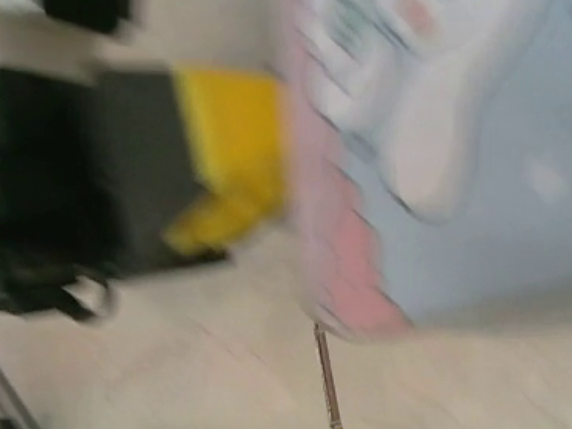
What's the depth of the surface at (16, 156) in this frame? About 7.2 inches.
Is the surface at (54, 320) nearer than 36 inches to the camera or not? Yes.
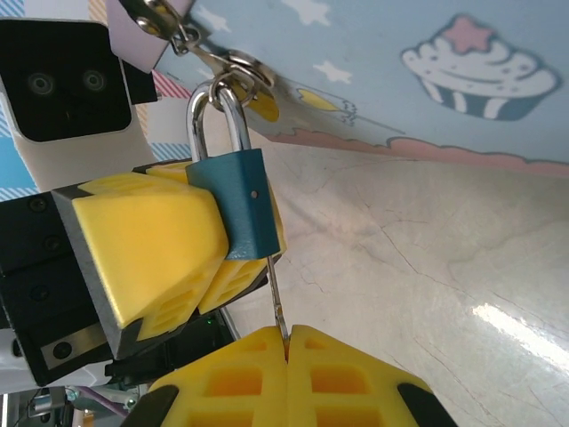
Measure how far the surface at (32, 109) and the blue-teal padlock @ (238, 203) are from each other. About 4.0 inches.
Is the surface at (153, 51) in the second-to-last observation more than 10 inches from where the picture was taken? Yes.
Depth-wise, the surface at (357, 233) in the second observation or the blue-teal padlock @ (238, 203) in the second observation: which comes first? The blue-teal padlock @ (238, 203) in the second observation.
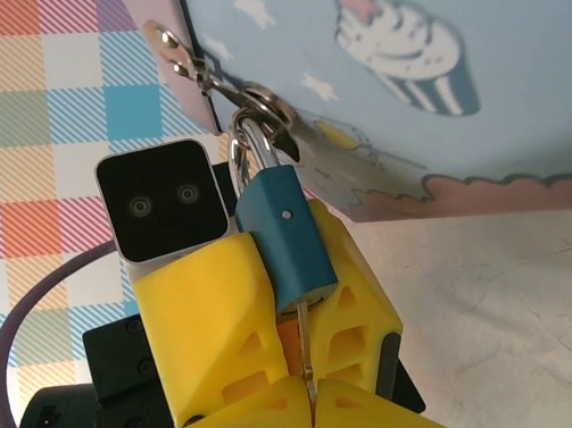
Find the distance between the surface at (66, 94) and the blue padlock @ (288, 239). About 30.0 inches.
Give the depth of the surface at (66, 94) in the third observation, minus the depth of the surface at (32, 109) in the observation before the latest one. 23.9 inches.
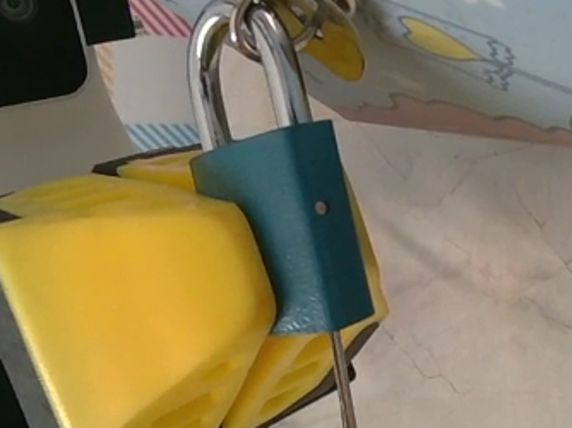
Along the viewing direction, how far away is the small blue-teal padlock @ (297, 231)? About 3.2 inches.
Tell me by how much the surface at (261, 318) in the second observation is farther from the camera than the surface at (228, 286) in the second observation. About 9.0 inches.
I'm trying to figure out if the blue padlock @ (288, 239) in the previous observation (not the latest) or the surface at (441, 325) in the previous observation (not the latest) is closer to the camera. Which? The blue padlock @ (288, 239) in the previous observation (not the latest).
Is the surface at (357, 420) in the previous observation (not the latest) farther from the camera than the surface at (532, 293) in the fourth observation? No.
